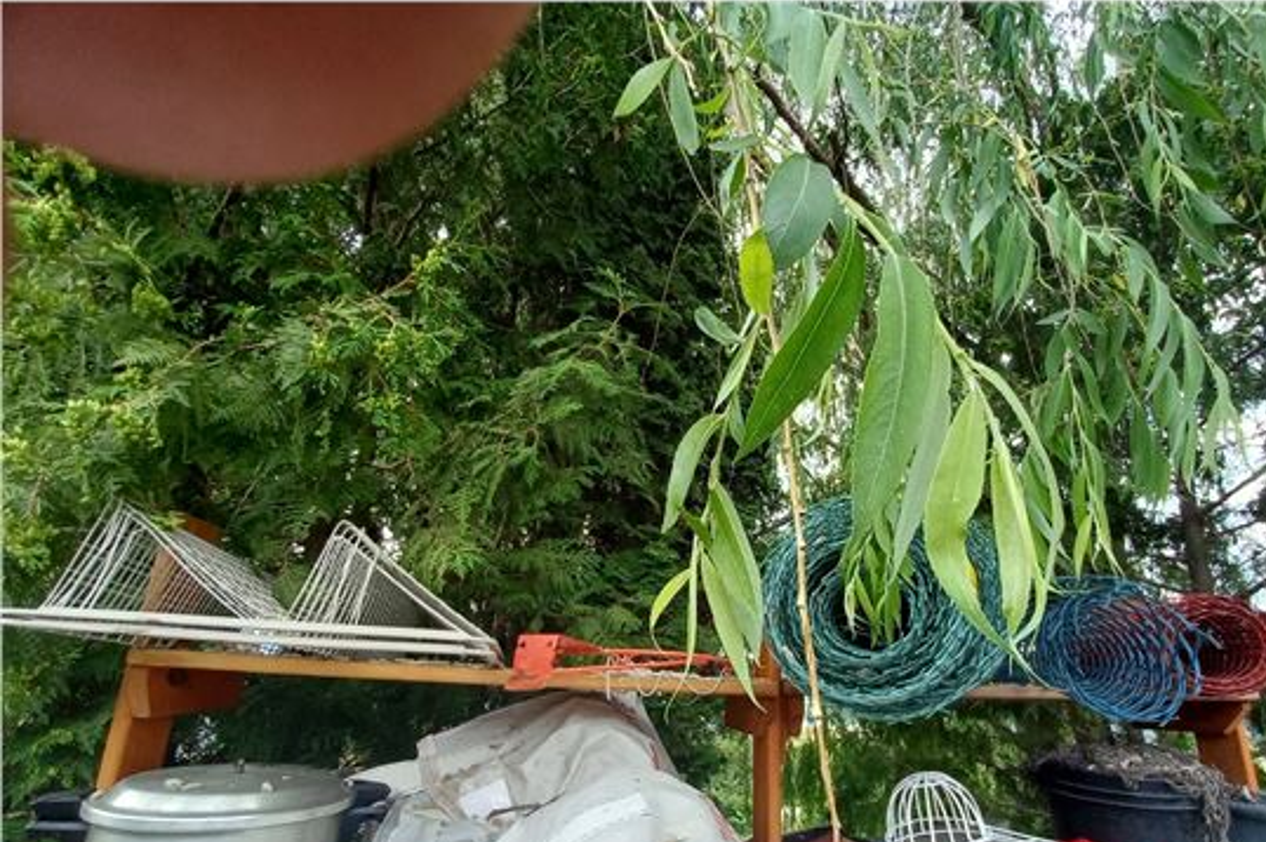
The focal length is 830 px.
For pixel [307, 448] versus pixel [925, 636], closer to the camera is pixel [925, 636].
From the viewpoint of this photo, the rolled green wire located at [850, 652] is 102.7 centimeters away.
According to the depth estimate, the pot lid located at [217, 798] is 94.3 centimeters from the camera.
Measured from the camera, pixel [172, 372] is 111.6 centimeters away.
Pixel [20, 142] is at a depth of 96.4 centimeters.
